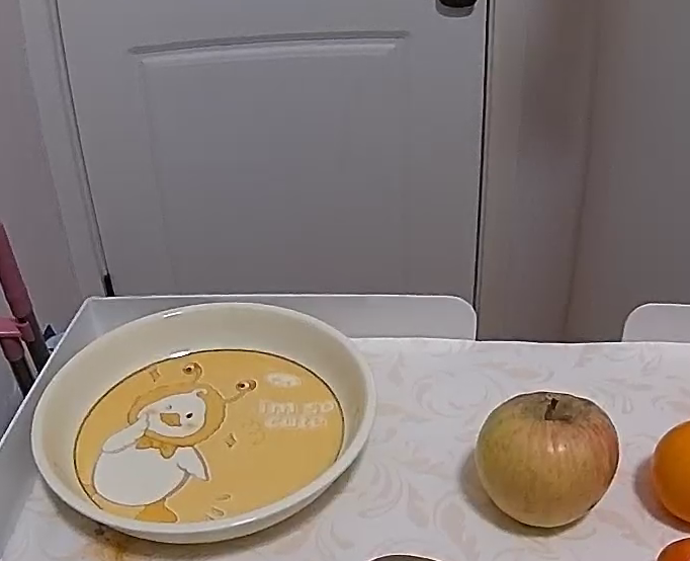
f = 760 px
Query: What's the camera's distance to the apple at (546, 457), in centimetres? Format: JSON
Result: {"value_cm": 33.9}
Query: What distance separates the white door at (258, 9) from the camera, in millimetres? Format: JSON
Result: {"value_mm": 1241}
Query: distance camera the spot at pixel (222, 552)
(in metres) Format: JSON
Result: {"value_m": 0.364}
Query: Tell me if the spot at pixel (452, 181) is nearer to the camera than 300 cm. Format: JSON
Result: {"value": true}
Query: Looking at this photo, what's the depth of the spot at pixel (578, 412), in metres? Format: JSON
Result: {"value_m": 0.356}
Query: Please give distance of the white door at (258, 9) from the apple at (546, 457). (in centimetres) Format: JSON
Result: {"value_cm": 108.6}
